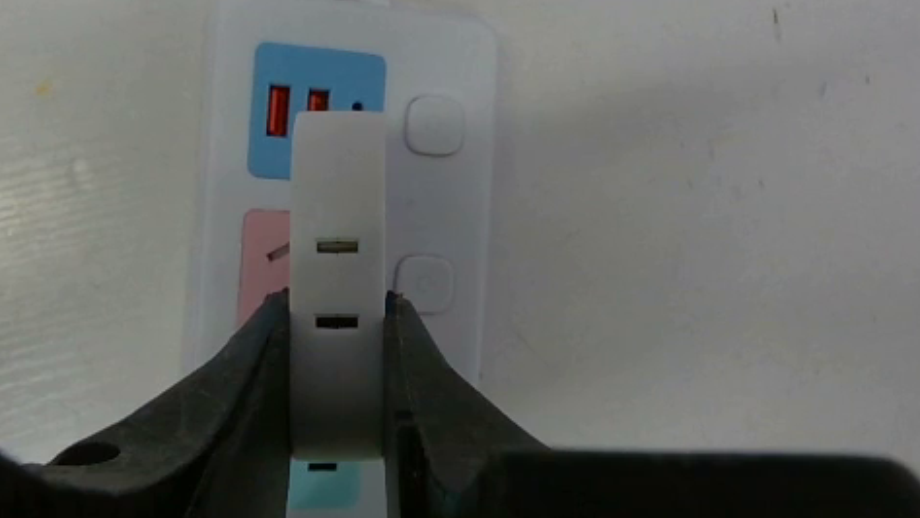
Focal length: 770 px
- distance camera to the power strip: 0.20 metres
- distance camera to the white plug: 0.13 metres
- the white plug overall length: 0.06 metres
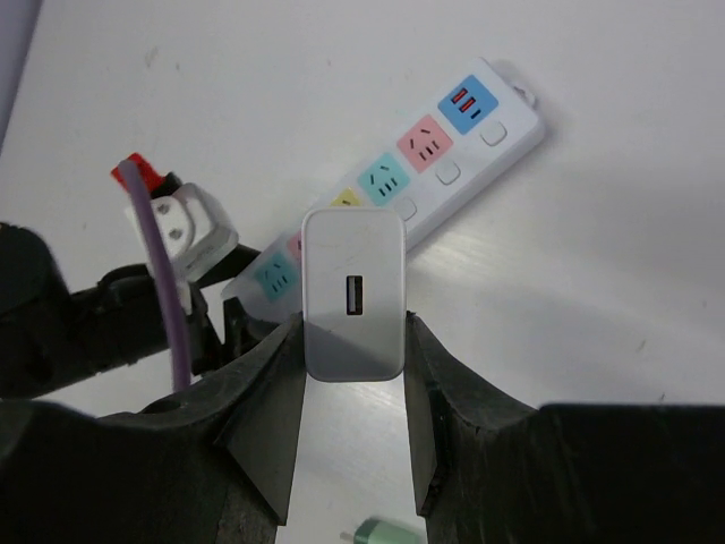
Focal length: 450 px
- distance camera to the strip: 0.34 metres
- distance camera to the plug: 0.14 metres
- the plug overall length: 0.05 metres
